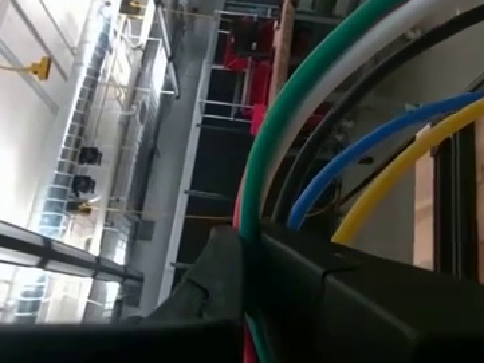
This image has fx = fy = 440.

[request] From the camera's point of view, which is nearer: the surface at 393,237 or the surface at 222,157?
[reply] The surface at 393,237 sits closer.
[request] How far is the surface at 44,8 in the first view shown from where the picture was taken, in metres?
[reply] 3.59 meters from the camera.
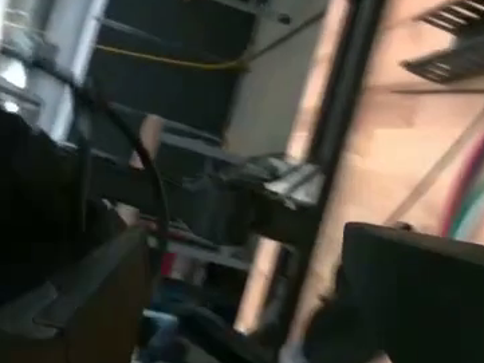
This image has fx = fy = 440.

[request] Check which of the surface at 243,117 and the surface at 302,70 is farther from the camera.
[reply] That's the surface at 243,117.
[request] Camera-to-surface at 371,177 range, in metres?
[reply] The surface at 371,177 sits about 0.48 meters away.
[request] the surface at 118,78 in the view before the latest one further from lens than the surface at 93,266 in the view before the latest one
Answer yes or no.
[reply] Yes.
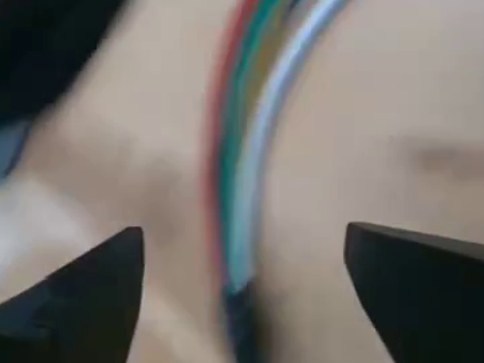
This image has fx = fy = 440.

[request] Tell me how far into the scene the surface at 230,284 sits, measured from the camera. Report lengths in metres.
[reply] Its depth is about 0.19 meters.
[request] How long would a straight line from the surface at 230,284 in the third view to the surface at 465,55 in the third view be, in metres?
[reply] I'd say 0.12 meters.
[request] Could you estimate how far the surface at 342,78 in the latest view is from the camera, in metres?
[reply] 0.15 meters from the camera.
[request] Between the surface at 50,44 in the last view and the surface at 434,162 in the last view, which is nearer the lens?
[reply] The surface at 434,162 in the last view, it seems.
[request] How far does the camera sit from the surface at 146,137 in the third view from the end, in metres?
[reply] I'd estimate 4.91 meters.
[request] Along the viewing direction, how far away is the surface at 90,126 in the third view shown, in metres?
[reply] Roughly 0.25 meters.
